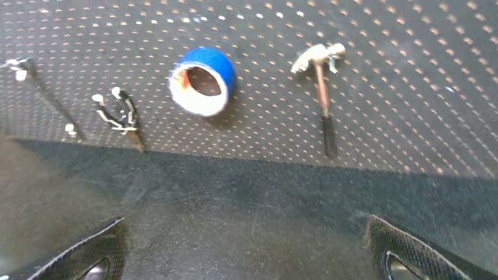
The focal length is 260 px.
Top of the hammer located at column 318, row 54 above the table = 23.8 centimetres
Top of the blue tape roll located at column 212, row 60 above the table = 24.9 centimetres
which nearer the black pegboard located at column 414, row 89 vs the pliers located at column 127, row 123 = the black pegboard
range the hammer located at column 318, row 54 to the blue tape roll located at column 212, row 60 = 14.3 centimetres
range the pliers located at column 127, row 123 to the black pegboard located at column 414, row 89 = 51.7 centimetres
